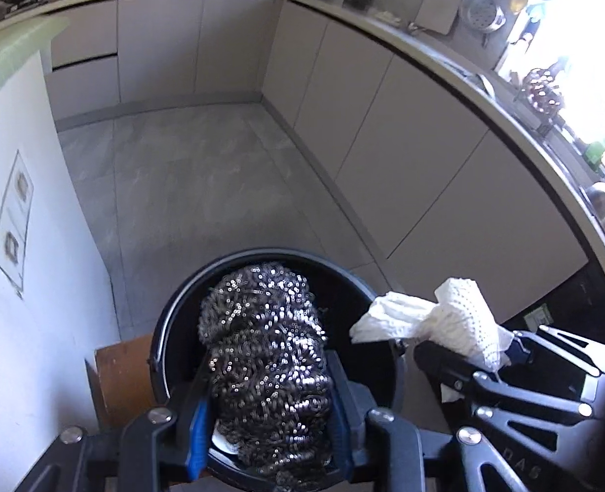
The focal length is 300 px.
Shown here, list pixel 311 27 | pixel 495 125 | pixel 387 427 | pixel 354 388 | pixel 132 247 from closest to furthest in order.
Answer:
pixel 387 427 < pixel 354 388 < pixel 495 125 < pixel 132 247 < pixel 311 27

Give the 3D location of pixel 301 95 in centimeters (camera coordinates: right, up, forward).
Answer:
(1.4, 77.1, 141.4)

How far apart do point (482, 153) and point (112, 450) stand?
0.926 metres

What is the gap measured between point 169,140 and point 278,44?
821mm

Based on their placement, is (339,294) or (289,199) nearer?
(339,294)

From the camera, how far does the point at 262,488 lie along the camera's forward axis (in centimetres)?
17.4

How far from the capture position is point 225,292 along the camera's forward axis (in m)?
0.103

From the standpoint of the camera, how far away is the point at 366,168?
3.827 ft

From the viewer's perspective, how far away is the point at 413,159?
3.120ft

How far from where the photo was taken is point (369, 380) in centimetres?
30.7

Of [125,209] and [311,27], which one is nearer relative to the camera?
[125,209]

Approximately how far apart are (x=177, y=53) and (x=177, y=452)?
5.830 feet

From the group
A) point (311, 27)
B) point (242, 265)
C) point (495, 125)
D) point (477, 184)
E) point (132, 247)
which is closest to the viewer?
point (242, 265)

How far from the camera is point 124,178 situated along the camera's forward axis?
3.811ft

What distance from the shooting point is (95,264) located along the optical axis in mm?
694

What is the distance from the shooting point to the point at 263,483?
0.581 feet

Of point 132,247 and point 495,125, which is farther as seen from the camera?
point 132,247

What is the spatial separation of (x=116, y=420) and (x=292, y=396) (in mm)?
434

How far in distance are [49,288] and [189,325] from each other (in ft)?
0.832

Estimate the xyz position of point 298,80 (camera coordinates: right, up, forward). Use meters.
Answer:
(0.002, 0.858, 1.395)

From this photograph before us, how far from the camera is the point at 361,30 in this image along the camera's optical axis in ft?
3.083

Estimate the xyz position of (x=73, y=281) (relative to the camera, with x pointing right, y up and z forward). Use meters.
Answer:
(-0.428, -0.054, 0.446)

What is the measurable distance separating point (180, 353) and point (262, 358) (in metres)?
0.218
